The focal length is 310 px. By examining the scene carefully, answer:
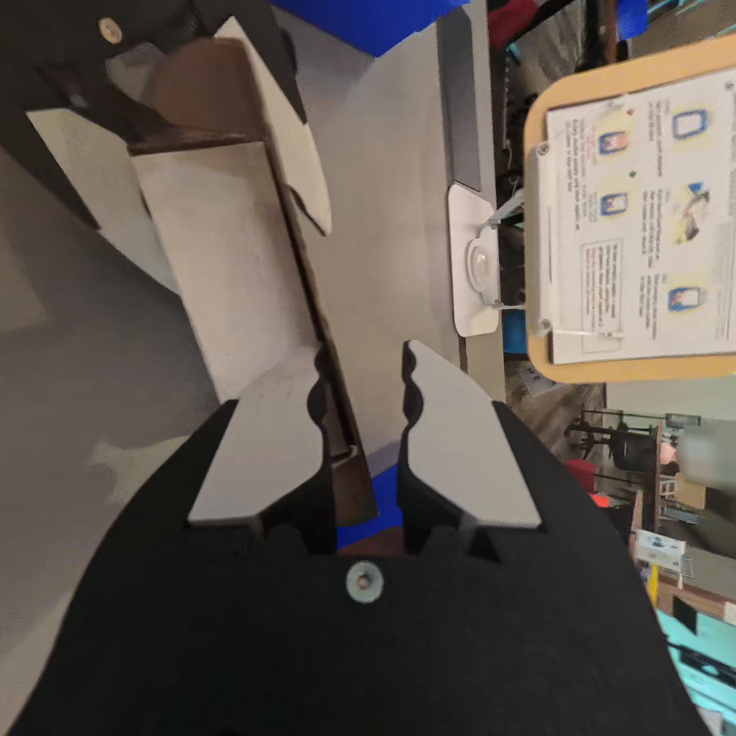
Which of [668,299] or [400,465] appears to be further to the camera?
[668,299]

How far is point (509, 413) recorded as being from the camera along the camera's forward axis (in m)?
0.089

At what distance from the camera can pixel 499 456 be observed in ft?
0.247

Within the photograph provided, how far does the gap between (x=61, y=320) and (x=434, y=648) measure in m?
0.224

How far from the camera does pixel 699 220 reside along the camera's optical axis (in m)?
0.329

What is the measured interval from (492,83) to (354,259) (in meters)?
2.748

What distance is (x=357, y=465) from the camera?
0.135m

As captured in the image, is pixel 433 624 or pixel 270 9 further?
pixel 270 9

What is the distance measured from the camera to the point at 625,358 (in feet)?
1.216

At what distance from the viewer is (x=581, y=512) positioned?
64 millimetres

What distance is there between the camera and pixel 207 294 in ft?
0.425

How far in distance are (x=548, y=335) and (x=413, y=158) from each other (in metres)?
0.280

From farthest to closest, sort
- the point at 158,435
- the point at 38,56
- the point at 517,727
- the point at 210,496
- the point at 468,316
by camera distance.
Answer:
the point at 468,316 > the point at 158,435 > the point at 38,56 > the point at 210,496 > the point at 517,727

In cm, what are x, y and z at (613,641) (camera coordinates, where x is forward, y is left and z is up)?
(4.6, -3.7, -4.1)

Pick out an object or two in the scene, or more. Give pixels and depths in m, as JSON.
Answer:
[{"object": "box", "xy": [215, 239], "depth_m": 0.127}]

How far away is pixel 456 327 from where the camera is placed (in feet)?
1.551

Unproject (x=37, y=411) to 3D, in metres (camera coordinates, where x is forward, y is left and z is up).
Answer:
(0.162, 0.173, -0.023)

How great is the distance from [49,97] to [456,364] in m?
0.461
